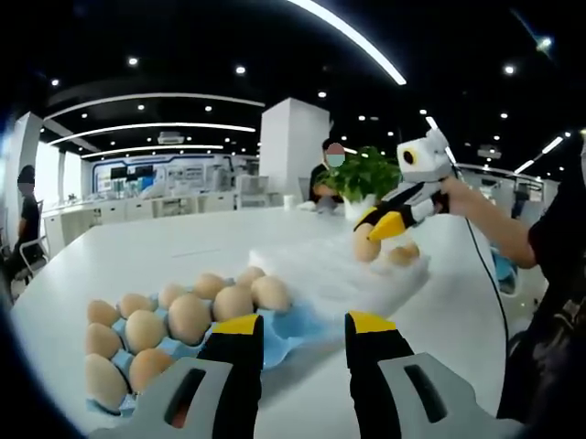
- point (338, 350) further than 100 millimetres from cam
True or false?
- true
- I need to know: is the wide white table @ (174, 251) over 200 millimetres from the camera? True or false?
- true
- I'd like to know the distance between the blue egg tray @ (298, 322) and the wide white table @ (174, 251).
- approximately 381 millimetres
